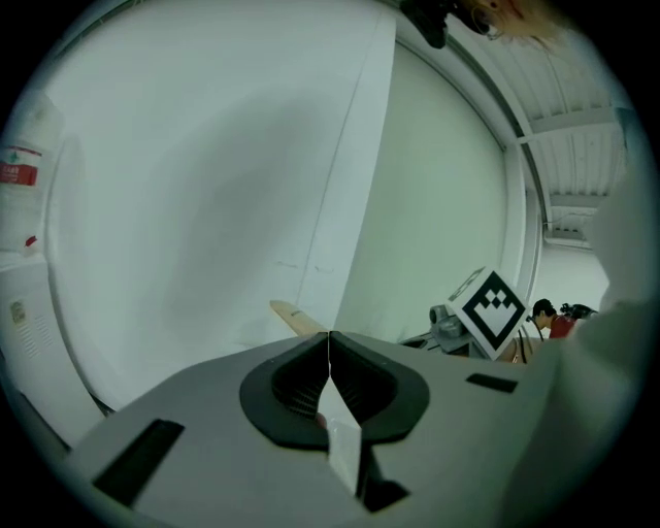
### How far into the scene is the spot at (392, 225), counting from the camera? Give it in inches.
20.7 inches

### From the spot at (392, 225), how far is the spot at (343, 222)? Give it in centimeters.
29.5 centimeters

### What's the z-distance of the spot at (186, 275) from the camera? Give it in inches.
9.2 inches

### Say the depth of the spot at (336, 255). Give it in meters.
0.313 meters

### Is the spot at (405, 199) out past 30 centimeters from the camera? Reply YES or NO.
YES

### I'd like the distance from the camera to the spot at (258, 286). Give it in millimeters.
279 millimeters

